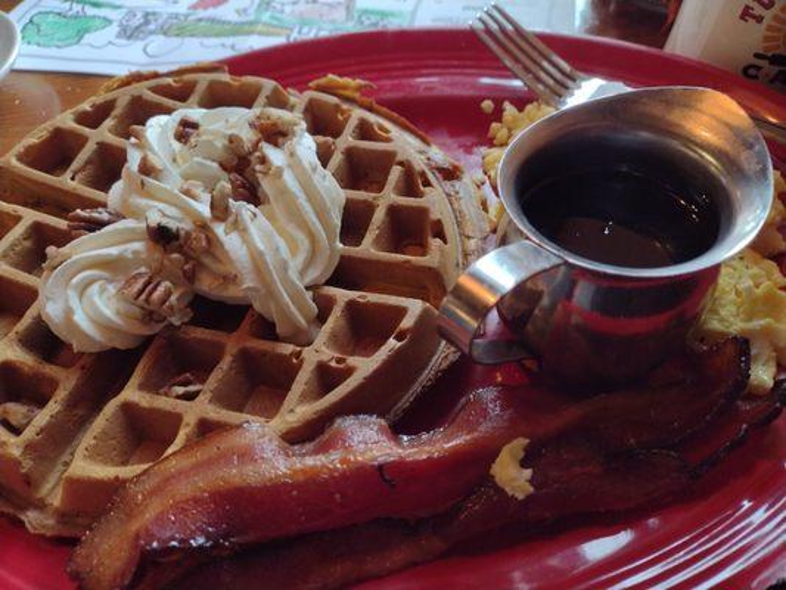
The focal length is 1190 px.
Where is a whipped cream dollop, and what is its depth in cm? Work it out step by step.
Pixel: (216, 220)
Edge pixels: (42, 294), (331, 176)
Size in the image = √((331 − 42)² + (294 − 176)²) = 312 px
Real size ≈ 8.7 cm
Depth = focal length × real size / size in the image = 1190 × 8.7 / 312 = 33.2 cm
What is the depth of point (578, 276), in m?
0.285
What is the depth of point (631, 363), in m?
0.306
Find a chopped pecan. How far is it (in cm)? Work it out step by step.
Pixel: (152, 294)
Edge pixels: (124, 282), (182, 306)
Size in the image = √((182 − 124)² + (306 − 282)²) = 63 px
Real size ≈ 1.7 cm
Depth = focal length × real size / size in the image = 1190 × 1.7 / 63 = 32.1 cm
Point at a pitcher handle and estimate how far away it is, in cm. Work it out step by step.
Pixel: (487, 297)
Edge pixels: (460, 350), (527, 241)
Size in the image = √((527 − 460)² + (350 − 241)²) = 128 px
Real size ≈ 3.0 cm
Depth = focal length × real size / size in the image = 1190 × 3.0 / 128 = 27.9 cm
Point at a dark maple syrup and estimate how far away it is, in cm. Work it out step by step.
Pixel: (623, 217)
Edge pixels: (521, 202), (717, 230)
Size in the image = √((717 − 521)² + (230 − 202)²) = 198 px
Real size ≈ 5.3 cm
Depth = focal length × real size / size in the image = 1190 × 5.3 / 198 = 31.9 cm
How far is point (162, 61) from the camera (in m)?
0.477
